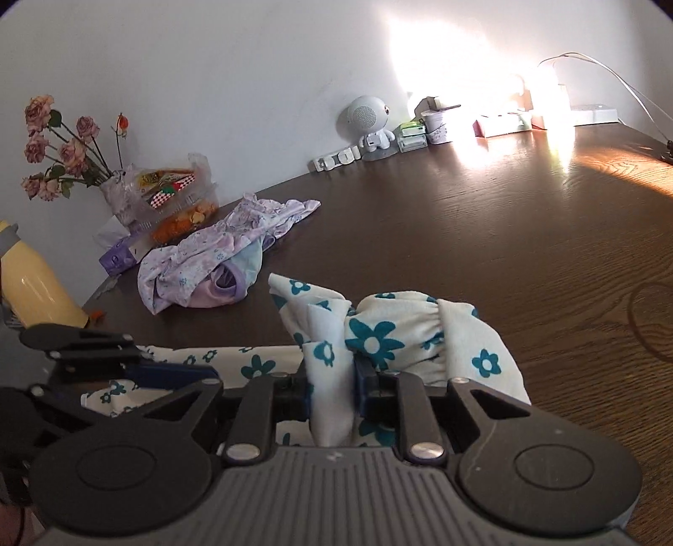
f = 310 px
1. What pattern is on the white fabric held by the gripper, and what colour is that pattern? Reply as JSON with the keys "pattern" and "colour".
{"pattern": "flowers", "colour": "teal"}
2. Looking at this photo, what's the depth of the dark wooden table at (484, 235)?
approx. 10.8 inches
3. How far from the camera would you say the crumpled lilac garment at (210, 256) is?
approx. 15.1 inches
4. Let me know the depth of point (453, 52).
approx. 19.0 inches
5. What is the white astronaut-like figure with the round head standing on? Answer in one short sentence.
It is standing on the dark wooden table.
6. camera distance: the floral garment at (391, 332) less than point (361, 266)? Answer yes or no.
yes
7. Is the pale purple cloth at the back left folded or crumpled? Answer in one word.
Crumpled
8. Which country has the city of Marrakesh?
Morocco
